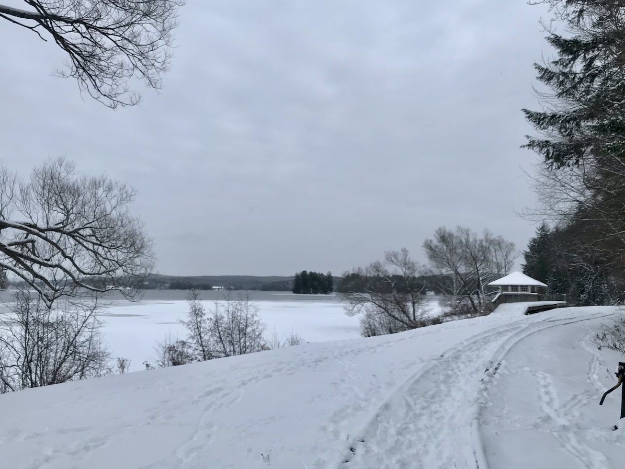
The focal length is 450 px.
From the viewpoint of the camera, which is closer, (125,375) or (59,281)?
(125,375)

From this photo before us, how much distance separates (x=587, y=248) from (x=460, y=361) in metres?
21.1

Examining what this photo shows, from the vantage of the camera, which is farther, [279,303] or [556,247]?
[279,303]

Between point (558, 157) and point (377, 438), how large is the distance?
12158 millimetres

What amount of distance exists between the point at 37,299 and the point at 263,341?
10.4 metres

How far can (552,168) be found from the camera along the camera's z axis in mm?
14769

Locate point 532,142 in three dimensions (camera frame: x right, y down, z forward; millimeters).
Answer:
(7353, -3084, 14611)

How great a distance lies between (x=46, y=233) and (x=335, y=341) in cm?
741

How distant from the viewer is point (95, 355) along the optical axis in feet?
56.5

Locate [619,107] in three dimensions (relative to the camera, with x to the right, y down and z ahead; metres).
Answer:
(5.92, -2.45, 8.33)

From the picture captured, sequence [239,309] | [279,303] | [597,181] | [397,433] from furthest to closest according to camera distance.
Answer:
[279,303], [239,309], [597,181], [397,433]

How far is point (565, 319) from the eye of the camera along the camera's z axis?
21868 millimetres

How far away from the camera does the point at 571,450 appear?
4.77 m

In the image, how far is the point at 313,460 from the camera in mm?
4548

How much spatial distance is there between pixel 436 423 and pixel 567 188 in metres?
13.7

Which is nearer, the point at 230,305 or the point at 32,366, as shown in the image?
the point at 32,366

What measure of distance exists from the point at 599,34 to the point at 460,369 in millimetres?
9207

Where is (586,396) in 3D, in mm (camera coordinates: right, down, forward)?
(4416, 2600, 7040)

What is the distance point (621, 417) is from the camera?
5419 mm

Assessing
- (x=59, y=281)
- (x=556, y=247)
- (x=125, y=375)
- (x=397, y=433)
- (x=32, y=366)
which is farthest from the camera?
(x=556, y=247)

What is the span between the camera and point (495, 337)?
1347cm

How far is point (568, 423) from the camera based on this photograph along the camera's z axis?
18.6 ft

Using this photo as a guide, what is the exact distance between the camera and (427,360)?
31.1ft
